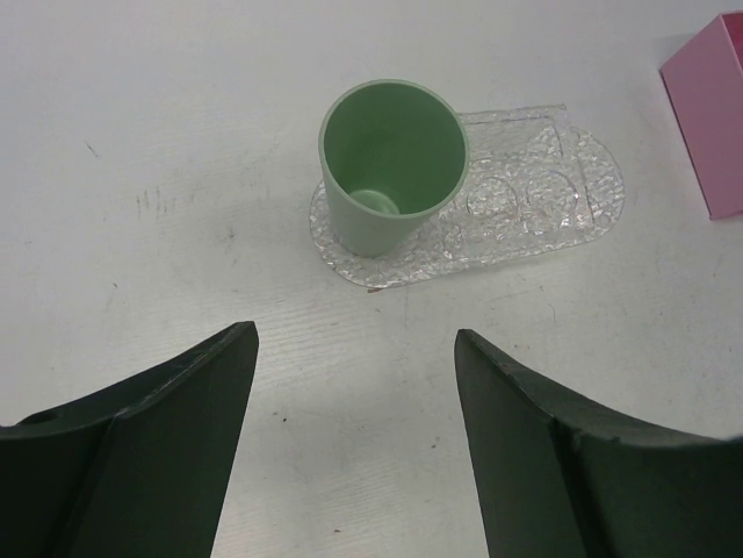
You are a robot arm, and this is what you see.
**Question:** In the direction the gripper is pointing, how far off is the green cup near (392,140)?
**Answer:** 19.6 cm

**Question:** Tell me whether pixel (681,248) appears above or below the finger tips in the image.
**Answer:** Above

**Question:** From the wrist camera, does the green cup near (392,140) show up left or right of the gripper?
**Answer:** Right

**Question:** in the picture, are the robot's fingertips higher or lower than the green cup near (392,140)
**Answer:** Lower

